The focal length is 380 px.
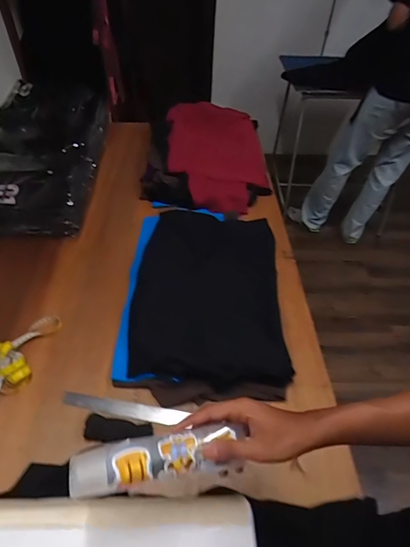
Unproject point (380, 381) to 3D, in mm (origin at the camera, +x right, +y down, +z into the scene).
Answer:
(770, 475, 1667)

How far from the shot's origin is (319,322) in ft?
6.489

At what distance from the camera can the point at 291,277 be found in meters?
1.012

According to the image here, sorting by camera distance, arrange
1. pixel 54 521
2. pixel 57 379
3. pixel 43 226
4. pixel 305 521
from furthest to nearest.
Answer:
pixel 43 226, pixel 57 379, pixel 305 521, pixel 54 521

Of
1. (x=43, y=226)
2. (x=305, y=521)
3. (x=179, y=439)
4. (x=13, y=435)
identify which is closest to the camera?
(x=179, y=439)

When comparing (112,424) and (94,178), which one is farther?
(94,178)

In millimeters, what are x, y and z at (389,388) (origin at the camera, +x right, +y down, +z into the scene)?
(809, 508, 1668)

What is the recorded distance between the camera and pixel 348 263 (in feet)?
7.183

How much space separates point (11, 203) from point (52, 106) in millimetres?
480

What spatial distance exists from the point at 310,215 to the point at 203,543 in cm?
214.7

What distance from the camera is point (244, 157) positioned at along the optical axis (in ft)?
4.491

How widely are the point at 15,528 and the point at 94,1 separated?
1394 millimetres

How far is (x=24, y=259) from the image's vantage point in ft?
3.156

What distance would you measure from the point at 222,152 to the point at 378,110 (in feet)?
3.060

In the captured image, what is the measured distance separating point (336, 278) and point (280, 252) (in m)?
1.165

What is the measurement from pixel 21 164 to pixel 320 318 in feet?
5.074

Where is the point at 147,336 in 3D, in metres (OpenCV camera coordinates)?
(-0.124, 0.136, 0.801)

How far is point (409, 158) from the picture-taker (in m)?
2.047

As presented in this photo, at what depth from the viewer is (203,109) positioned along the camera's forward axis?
1375 mm

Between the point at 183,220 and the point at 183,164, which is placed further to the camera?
the point at 183,164

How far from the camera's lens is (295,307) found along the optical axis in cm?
92.9

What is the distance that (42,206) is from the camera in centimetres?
99.6

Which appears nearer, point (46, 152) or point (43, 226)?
point (43, 226)
